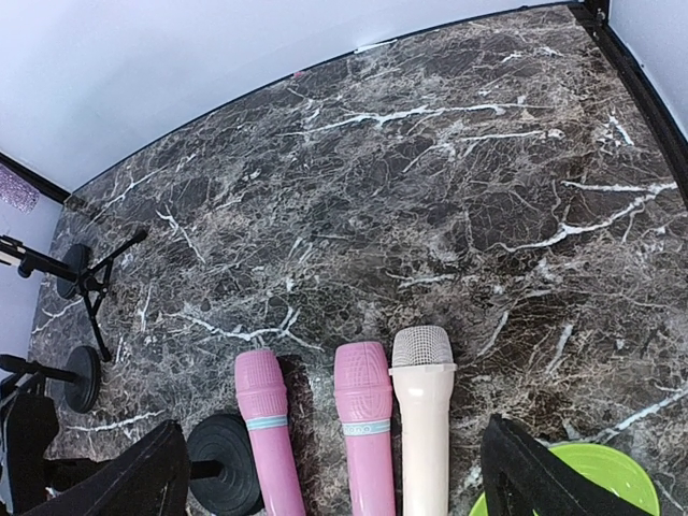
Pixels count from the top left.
Q1. Pushing the lime-green plate at (610, 468) rightward: does that bring it nearer the image centre?
A. no B. yes
A1. A. no

Q2. If this photo were printed mirror-reversed across a two-page spread, which page would the lime-green plate at (610, 468) be on, right or left?
A. left B. right
A2. A. left

